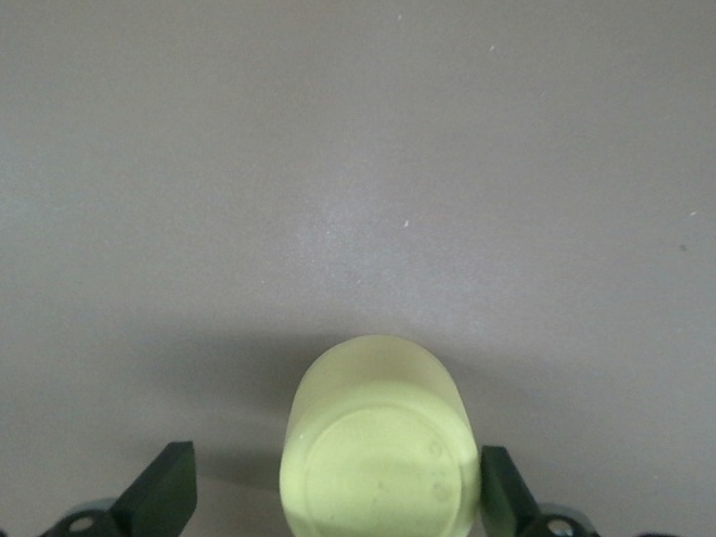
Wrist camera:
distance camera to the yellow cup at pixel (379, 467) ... 13.0 centimetres
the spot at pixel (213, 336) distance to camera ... 21.5 centimetres
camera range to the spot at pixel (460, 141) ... 22.2 centimetres
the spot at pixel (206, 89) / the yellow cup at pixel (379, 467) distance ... 18.4 centimetres
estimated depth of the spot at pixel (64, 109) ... 22.8 centimetres
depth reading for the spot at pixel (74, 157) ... 22.6 centimetres
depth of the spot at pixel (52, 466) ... 21.1 centimetres
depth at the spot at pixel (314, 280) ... 21.7 centimetres
